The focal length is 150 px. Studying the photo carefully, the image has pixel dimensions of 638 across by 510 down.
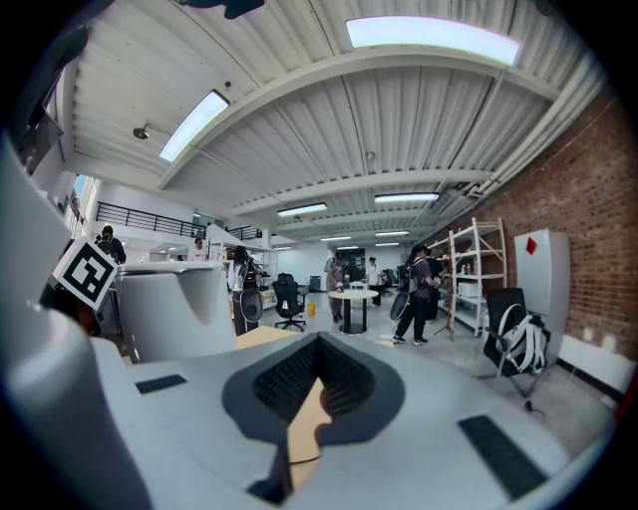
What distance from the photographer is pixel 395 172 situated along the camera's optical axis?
2286 mm

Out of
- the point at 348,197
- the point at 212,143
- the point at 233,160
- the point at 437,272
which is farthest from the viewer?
the point at 348,197

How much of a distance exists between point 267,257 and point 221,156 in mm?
3306

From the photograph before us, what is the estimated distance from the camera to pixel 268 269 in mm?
4685

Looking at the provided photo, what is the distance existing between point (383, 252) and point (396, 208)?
190.7 centimetres

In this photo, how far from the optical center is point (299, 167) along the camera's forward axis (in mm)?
2263

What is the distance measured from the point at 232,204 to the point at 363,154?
10.557 ft

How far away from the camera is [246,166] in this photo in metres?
2.086

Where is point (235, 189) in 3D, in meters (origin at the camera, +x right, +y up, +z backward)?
(-1.759, 1.395, -2.737)

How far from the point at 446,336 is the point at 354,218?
3.726 m

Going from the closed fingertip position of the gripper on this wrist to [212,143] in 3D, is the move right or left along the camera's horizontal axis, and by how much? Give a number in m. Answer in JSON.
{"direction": "left", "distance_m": 1.424}

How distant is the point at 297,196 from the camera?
2919 millimetres

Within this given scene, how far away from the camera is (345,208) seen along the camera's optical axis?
4062mm

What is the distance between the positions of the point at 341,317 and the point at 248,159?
12.116ft

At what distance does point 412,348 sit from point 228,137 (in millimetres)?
3900

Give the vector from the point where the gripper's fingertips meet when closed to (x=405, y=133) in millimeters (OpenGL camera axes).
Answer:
(1089, 1628, -1353)

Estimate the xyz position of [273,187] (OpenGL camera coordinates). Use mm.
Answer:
(-956, 1409, -2838)

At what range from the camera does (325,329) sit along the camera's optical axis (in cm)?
290.6

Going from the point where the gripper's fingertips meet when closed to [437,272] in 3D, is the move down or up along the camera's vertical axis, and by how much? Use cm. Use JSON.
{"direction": "down", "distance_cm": 25.0}

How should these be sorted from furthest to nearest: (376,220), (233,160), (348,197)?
(376,220) → (348,197) → (233,160)

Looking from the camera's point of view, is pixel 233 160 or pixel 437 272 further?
pixel 437 272

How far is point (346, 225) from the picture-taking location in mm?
5224

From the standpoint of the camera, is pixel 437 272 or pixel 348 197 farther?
pixel 348 197

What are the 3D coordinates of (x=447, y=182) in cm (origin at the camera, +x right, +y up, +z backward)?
(249.9, 146.7, -228.3)

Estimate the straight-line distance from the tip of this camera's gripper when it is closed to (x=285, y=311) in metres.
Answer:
2.896

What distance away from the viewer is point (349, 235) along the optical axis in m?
5.333
